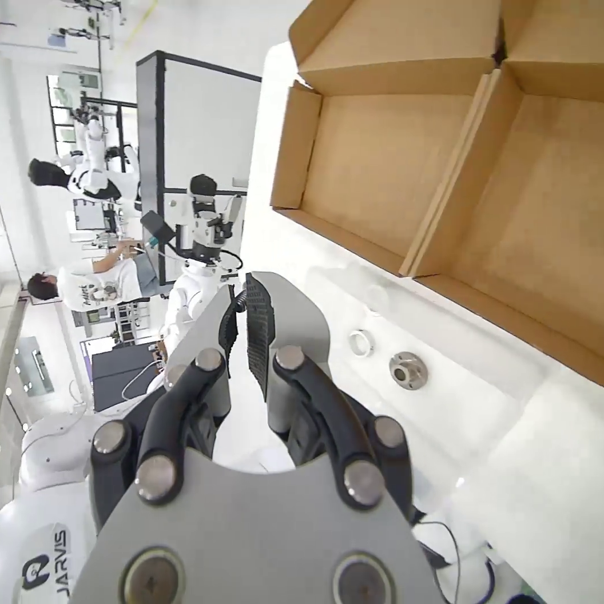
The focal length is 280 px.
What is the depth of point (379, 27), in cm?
33.2
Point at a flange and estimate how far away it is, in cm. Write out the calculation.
Pixel: (407, 370)
Edges: (396, 382), (420, 358)
Size in pixels = sqrt((420 - 396)^2 + (382 - 358)^2) = 34 px
Physical size ≈ 5.0 cm
Distance = focal length * physical size / size in pixels = 280 * 5.0 / 34 = 41.2 cm
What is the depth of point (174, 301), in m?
0.598
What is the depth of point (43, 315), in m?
5.359
